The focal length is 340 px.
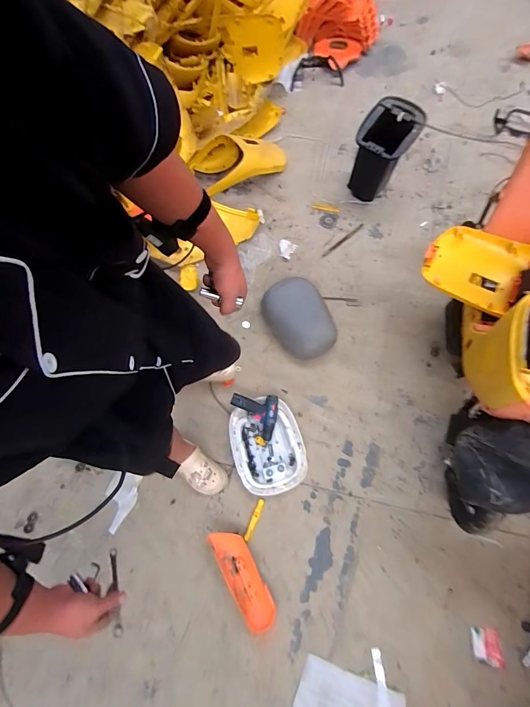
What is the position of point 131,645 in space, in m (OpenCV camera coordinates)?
(-0.443, 0.971, 1.126)

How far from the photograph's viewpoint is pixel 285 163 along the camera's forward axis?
182.6 centimetres

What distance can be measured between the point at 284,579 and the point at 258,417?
571 millimetres

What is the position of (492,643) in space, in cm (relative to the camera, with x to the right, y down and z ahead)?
(73.1, 93.3, 109.0)

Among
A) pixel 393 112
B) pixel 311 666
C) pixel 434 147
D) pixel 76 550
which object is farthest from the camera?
pixel 434 147

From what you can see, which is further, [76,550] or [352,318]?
[352,318]

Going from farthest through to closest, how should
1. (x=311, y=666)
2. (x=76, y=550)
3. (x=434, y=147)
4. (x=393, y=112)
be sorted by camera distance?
(x=434, y=147) → (x=393, y=112) → (x=76, y=550) → (x=311, y=666)

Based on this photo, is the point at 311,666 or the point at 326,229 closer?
the point at 311,666

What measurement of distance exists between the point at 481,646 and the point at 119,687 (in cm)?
117.3

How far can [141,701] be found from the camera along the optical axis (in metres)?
1.078

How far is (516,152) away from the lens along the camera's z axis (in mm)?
1822

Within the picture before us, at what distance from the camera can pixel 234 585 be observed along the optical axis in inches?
45.99

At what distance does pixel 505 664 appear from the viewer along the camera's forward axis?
1.066 m

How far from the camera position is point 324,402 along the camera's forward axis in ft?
4.593

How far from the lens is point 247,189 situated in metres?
1.807

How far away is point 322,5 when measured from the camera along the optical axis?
1976 millimetres

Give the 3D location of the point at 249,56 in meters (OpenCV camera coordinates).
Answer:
(-0.090, -1.763, 2.012)

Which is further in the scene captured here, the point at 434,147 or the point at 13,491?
the point at 434,147

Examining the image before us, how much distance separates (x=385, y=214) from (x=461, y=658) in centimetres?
180.8

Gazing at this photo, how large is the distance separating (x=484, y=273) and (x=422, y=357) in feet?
1.309

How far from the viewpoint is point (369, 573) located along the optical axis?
3.884 feet

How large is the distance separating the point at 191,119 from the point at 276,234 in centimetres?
84.1

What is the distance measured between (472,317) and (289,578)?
44.39 inches
